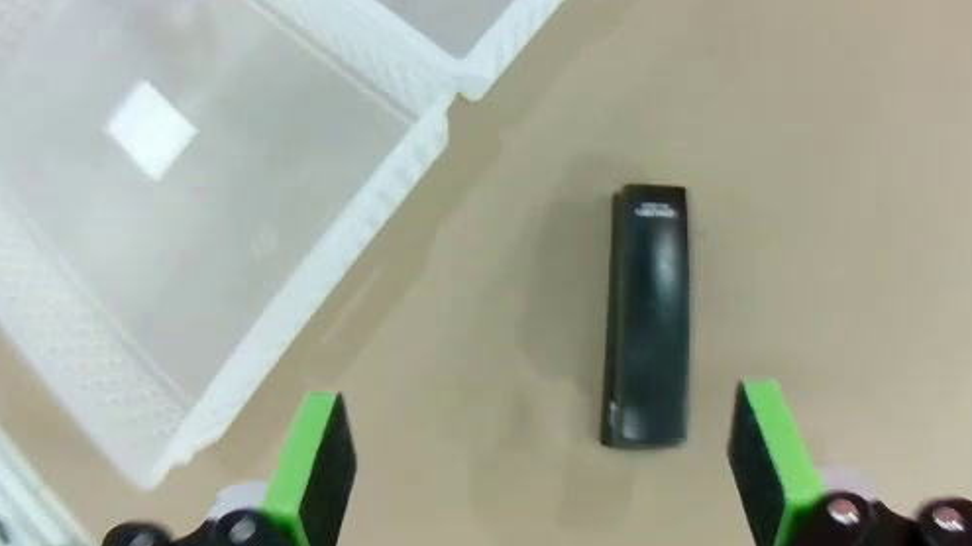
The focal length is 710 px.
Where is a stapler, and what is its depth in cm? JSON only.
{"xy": [647, 340], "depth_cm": 27.6}
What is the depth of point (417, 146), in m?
0.282
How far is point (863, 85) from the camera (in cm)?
34.5
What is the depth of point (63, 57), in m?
0.358
